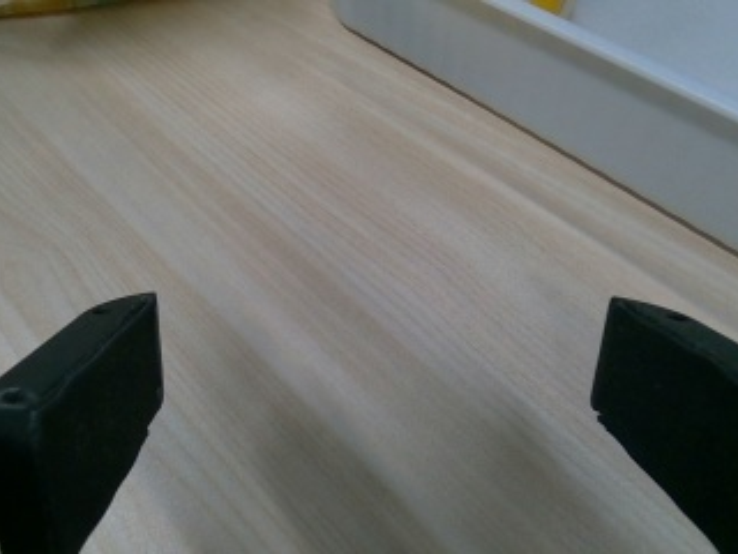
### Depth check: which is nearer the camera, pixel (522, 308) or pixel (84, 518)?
Pixel (84, 518)

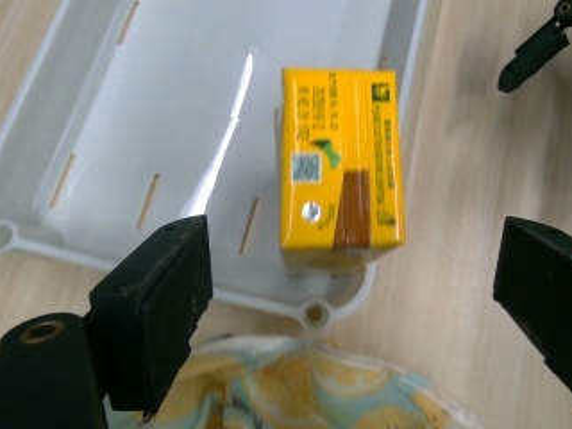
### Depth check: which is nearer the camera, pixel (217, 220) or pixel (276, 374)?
Pixel (276, 374)

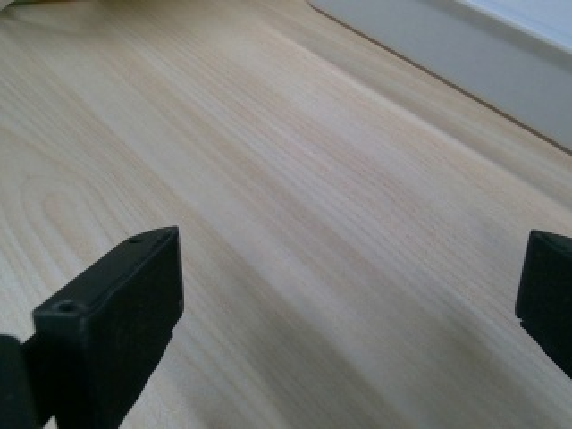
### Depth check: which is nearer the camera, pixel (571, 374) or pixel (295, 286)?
Pixel (571, 374)

